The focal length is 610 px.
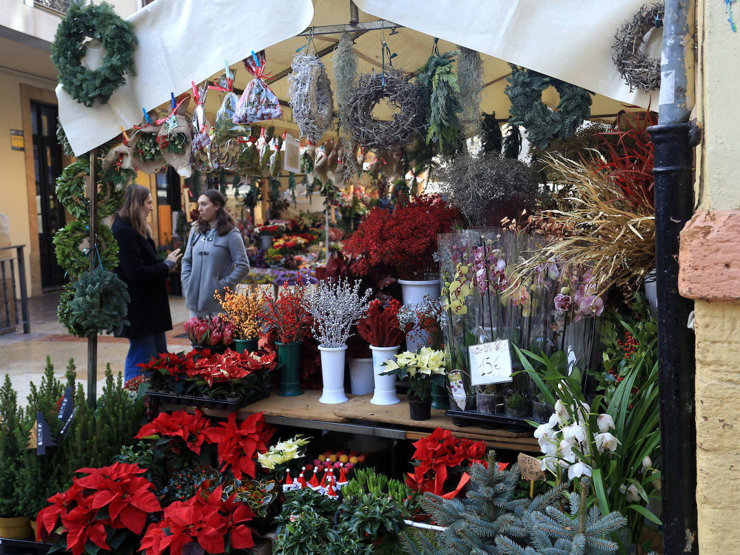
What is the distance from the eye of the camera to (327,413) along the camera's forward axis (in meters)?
2.81

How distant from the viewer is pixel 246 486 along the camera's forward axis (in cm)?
273

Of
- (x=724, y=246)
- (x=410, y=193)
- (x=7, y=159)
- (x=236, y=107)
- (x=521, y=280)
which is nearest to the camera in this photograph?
(x=724, y=246)

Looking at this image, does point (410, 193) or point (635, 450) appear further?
point (410, 193)

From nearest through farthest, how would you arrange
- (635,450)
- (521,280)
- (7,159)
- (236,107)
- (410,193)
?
(635,450) → (521,280) → (236,107) → (410,193) → (7,159)

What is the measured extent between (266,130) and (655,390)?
2.98 metres

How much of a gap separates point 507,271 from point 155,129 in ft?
6.02

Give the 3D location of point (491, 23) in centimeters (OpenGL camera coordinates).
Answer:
(46, 95, -231)

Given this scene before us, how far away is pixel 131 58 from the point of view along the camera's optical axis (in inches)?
113

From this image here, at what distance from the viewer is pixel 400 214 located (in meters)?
3.18

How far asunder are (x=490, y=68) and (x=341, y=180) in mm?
1369

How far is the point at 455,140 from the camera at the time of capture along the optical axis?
2906 mm

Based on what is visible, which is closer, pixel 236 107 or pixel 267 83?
pixel 236 107

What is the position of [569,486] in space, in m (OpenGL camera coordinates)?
(0.65, -0.68, -2.02)

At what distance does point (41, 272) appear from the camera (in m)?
11.1

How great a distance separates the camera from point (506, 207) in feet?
9.59

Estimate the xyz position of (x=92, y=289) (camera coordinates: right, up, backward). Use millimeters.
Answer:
(-1422, -64, -3139)

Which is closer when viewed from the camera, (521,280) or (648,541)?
(648,541)

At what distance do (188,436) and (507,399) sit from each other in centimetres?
151

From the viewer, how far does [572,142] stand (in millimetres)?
3065

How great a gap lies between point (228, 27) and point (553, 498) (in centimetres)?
229

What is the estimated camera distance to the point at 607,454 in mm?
1993

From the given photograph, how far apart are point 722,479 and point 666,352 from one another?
0.35 meters
